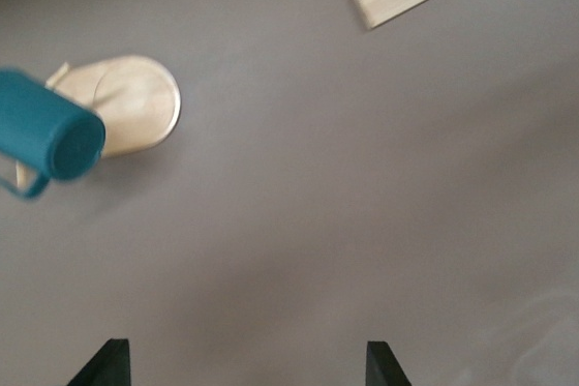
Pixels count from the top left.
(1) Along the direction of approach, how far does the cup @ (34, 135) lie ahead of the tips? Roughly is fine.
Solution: 21 cm more.
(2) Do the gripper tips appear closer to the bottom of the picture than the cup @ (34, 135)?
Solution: Yes.
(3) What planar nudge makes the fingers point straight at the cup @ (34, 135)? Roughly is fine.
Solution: Go 21 cm left and 10 cm up.
